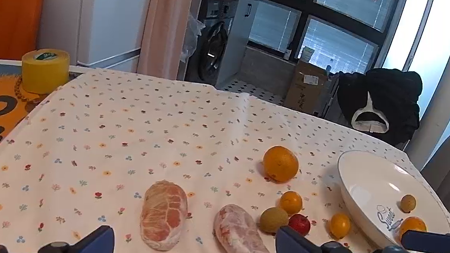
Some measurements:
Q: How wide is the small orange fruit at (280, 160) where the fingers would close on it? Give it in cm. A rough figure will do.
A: 4 centimetres.
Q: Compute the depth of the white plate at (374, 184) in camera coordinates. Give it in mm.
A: 372 millimetres.
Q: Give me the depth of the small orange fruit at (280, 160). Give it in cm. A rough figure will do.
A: 33 centimetres.
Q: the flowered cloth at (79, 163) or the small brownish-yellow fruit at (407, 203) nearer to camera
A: The flowered cloth.
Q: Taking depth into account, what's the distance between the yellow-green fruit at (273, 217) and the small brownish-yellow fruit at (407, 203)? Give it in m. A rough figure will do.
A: 0.25 metres.
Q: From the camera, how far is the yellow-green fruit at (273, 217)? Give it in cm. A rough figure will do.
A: 27 centimetres.
